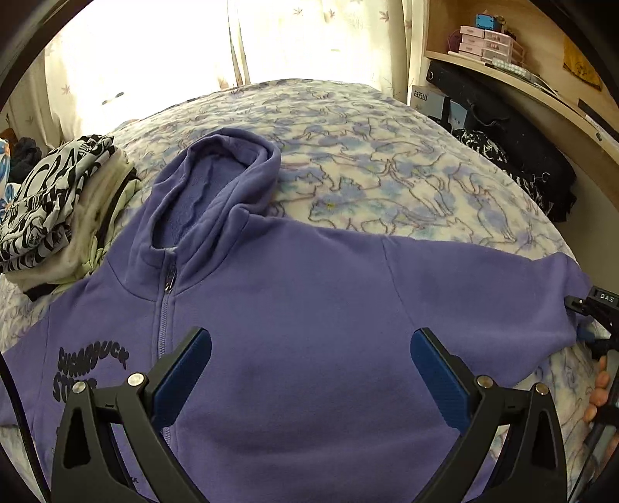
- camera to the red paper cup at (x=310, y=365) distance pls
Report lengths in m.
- I can't answer that: there isn't a red paper cup in the photo.
- Straight-line distance, the surface at (x=349, y=135) to the purple zip hoodie at (x=310, y=294) (m)?
- Approximately 0.38 m.
- What's the depth to the flowered bedspread at (x=387, y=170) (m)?
- About 0.36 m.
- So how far is the surface at (x=230, y=383) from the surface at (x=447, y=264) (m)?
- I get 0.25 m.
- does the camera sit more than 0.2 m from the surface at (x=176, y=175)
(yes/no)
- yes
